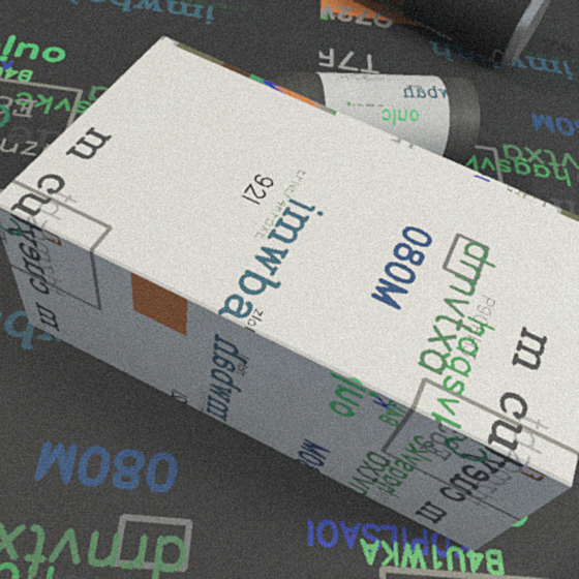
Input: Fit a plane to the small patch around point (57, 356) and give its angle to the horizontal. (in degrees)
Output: 0 degrees
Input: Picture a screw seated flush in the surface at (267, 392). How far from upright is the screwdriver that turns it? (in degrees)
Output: 90 degrees
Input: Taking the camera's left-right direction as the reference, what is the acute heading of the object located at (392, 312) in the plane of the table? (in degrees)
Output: 25 degrees
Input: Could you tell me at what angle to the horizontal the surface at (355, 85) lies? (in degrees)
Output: 1 degree
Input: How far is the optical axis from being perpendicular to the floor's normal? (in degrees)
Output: 55 degrees
